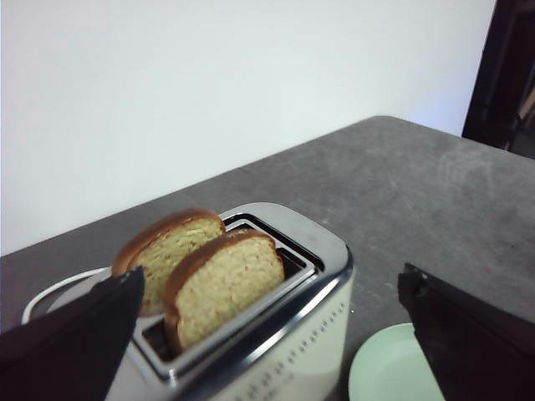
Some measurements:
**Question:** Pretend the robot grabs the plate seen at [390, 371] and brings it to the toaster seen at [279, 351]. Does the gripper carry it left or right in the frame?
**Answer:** left

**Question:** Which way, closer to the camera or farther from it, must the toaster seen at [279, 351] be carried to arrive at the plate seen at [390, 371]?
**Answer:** farther

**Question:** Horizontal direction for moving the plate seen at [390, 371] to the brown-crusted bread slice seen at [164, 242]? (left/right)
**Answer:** left

